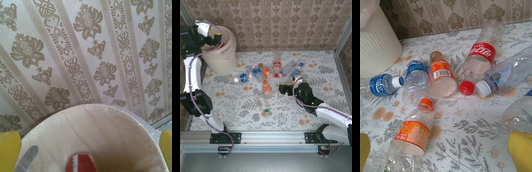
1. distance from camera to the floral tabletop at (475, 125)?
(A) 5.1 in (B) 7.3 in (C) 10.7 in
C
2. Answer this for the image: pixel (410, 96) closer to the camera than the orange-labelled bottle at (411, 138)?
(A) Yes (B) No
B
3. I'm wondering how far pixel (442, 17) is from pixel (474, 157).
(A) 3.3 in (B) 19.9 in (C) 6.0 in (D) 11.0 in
B
